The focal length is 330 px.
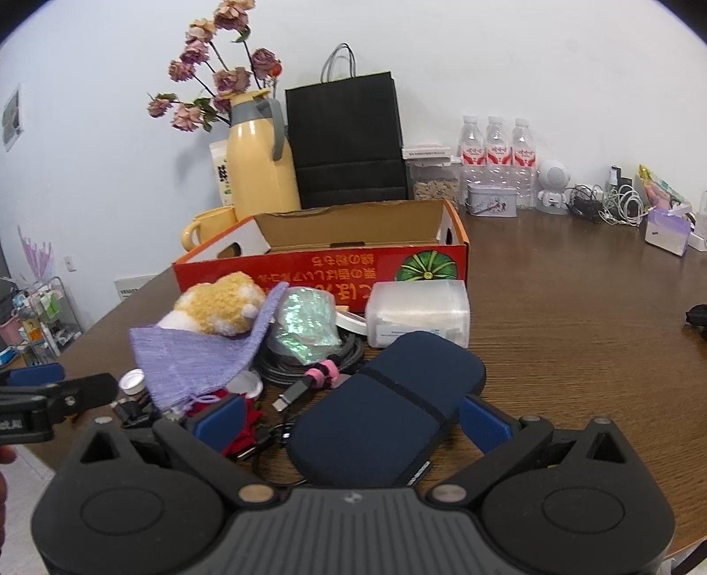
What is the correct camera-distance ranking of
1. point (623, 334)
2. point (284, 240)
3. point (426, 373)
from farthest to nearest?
point (284, 240) → point (623, 334) → point (426, 373)

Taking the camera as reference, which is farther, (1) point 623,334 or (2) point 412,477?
(1) point 623,334

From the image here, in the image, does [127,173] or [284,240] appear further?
[127,173]

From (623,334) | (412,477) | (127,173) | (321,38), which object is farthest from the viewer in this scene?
(127,173)

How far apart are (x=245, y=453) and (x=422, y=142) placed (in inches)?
29.98

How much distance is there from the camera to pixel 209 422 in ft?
0.32

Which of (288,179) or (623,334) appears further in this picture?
(288,179)

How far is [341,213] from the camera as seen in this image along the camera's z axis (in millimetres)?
506

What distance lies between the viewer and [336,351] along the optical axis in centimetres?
25.5

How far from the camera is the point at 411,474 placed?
156 mm

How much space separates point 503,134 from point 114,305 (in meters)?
1.63

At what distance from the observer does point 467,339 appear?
0.830 ft

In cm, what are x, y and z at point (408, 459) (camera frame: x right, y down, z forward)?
(2.7, 7.1, 15.6)

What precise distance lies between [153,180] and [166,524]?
46.29 inches

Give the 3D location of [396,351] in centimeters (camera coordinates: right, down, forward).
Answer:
(2.8, 2.2, 22.3)

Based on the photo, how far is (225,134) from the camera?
30.54 inches

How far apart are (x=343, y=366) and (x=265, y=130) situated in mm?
526

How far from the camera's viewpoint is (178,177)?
86.7 centimetres

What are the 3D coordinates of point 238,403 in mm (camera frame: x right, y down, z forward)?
(-43, 31, 114)

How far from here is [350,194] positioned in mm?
696

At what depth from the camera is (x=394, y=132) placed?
0.60m

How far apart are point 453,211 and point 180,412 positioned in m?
0.37

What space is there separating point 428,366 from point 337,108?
2.086 feet
